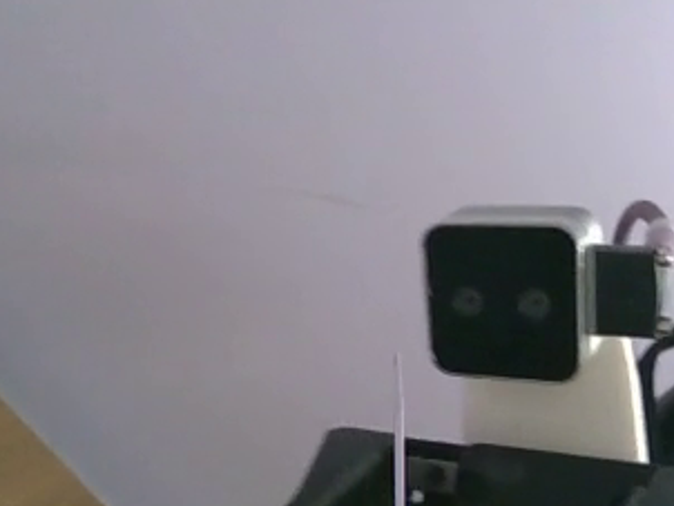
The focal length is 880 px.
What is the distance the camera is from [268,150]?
72.2 centimetres

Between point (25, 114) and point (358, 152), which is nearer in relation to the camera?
point (358, 152)

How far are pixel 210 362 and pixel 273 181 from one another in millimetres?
162

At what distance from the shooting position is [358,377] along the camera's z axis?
72.2 cm

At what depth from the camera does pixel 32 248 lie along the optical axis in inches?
30.48

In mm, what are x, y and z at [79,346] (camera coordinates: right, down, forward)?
(-223, 83, 772)

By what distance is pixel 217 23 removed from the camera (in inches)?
28.43

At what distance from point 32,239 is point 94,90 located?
0.139 meters

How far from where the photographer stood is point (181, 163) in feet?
2.423

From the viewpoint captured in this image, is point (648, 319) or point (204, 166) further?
point (204, 166)

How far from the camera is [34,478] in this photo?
0.689 m

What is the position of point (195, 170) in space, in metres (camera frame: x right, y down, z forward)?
(-0.114, -0.066, 0.737)

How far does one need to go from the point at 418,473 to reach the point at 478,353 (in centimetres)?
3.7

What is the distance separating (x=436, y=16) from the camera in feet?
2.241

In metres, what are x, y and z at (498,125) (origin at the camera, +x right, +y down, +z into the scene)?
(0.125, -0.096, 0.680)

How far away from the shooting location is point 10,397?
2.585 ft

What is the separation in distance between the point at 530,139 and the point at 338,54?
0.163 m

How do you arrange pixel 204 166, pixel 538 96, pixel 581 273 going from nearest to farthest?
pixel 581 273
pixel 538 96
pixel 204 166

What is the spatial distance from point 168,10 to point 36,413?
36.4 centimetres

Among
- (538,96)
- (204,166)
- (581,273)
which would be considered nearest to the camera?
(581,273)

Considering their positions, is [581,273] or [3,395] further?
[3,395]

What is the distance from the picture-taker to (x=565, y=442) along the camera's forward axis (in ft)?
0.734

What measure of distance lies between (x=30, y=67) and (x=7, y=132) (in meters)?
0.057
